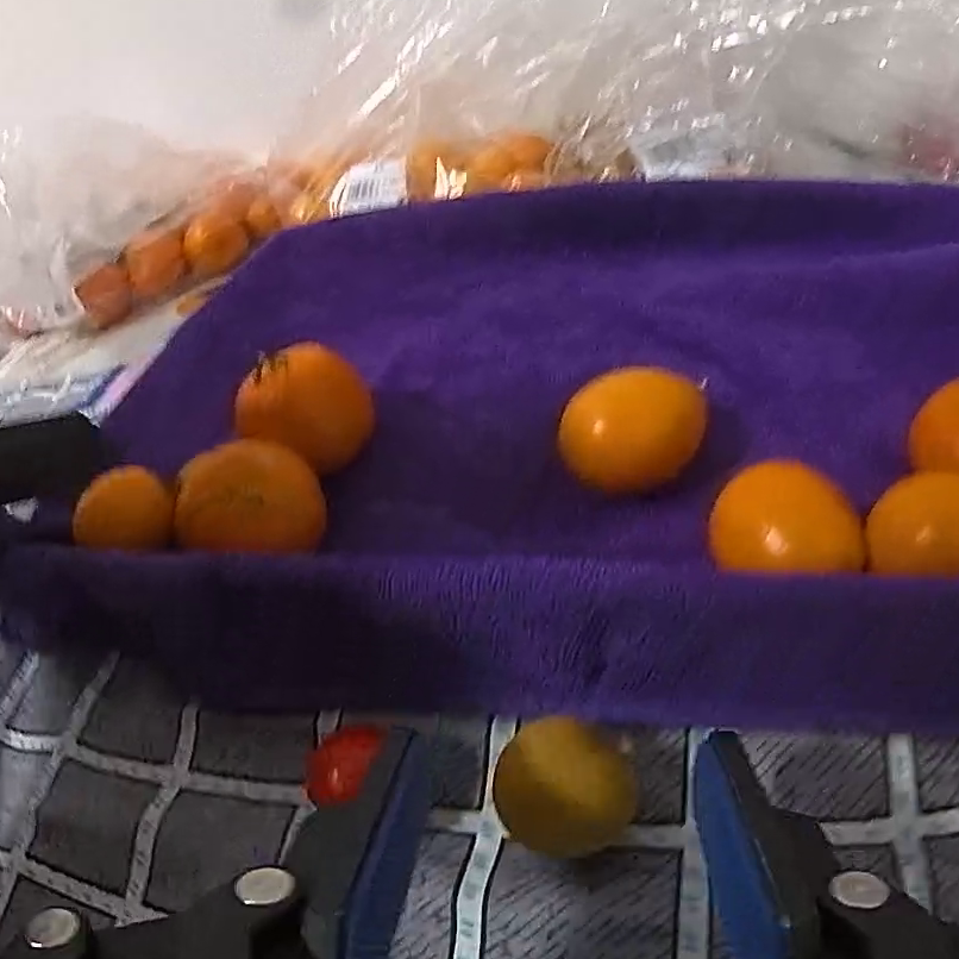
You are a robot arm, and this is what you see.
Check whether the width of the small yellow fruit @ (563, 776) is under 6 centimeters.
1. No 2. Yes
2.
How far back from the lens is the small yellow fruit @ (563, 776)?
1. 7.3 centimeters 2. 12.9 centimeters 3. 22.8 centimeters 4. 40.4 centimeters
2.
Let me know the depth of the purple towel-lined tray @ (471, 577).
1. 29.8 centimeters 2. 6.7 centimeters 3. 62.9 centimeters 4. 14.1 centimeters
4.
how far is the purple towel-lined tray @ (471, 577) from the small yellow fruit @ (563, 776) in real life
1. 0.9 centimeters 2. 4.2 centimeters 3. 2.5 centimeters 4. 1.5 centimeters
2.
